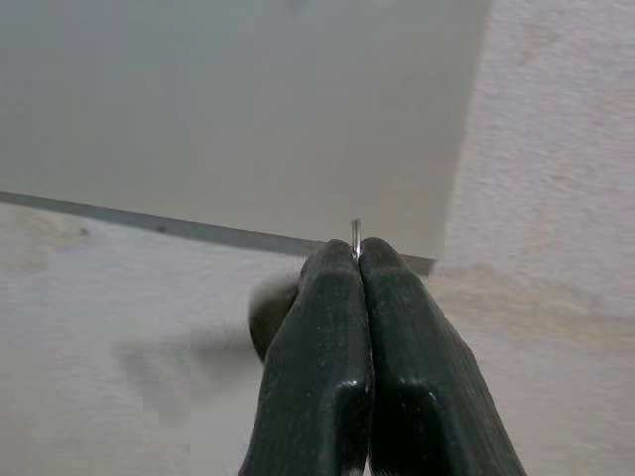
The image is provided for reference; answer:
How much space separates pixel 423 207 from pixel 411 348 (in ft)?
0.430

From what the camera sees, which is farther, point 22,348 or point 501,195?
point 22,348

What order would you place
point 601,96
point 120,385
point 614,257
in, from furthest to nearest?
point 120,385 → point 614,257 → point 601,96

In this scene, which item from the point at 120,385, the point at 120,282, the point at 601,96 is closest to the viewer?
the point at 601,96

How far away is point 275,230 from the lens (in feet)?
0.673

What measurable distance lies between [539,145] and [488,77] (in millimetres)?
36

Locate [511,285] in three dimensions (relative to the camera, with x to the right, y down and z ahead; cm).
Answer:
(9.3, 2.5, 19.2)

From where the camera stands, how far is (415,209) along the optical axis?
0.184 metres

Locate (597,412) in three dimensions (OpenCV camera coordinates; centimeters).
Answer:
(14.5, 9.3, 20.8)

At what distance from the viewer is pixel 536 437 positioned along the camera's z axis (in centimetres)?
22.0

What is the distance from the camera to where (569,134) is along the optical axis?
16.4 centimetres

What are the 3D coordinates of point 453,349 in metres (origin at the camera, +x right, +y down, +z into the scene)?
(0.021, 0.018, 0.062)

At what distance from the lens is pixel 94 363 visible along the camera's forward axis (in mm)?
270

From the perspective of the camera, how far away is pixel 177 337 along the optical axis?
247 mm

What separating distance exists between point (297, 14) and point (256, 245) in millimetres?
110

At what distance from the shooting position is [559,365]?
7.99 inches

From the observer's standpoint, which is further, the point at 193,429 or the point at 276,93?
the point at 193,429

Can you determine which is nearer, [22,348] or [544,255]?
[544,255]

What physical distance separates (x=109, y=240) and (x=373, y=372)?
0.709ft

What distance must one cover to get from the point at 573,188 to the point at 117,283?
9.71 inches

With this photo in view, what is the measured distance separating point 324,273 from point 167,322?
7.84 inches

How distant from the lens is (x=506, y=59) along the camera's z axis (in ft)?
0.515

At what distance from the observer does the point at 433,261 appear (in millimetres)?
194
